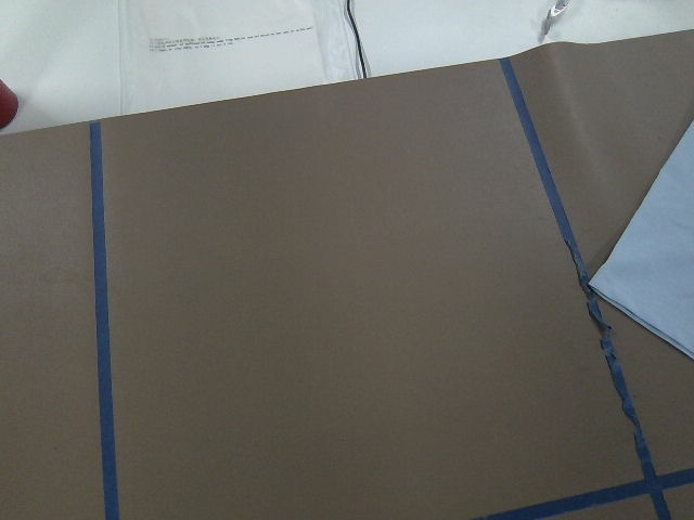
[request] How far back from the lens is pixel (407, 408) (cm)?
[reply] around 39.9 cm
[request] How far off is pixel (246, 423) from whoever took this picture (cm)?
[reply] around 39.5 cm
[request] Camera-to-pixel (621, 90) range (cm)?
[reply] around 49.7 cm
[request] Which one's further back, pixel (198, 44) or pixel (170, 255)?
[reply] pixel (198, 44)
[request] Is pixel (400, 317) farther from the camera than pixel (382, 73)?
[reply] nope
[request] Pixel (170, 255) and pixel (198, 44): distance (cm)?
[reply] around 33.2 cm
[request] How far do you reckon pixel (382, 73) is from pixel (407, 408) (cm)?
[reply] around 41.6 cm
